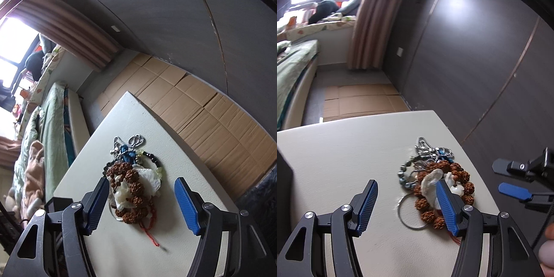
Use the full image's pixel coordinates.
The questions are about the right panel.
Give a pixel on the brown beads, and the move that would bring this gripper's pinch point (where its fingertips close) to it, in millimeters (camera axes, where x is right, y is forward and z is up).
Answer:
[460, 176], offset (70, 35, -6)

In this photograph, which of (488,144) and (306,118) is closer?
(488,144)

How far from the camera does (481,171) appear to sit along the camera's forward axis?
22.46 inches

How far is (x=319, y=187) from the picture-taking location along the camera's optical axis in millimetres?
124

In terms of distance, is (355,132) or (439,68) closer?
(355,132)

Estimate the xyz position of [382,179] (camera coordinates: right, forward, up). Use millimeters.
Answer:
(-43, 163, -54)

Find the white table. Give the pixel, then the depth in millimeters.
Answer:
(341,153), 166 millimeters

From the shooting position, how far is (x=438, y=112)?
0.789m

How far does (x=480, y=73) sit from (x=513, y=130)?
0.954 ft

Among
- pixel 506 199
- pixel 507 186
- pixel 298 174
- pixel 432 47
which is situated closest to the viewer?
pixel 298 174

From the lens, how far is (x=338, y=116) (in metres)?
0.778

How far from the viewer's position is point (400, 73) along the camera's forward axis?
3.658 ft

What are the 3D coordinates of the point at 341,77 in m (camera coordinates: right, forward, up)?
(-0.761, 1.125, 0.667)

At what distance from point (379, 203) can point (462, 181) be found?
11.1 cm

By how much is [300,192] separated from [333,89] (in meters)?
1.153

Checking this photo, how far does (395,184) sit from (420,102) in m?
0.831

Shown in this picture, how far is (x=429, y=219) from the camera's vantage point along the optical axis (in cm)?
13.4

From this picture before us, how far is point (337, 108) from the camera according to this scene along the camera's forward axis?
824 mm

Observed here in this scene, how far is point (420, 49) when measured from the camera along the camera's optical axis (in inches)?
32.29
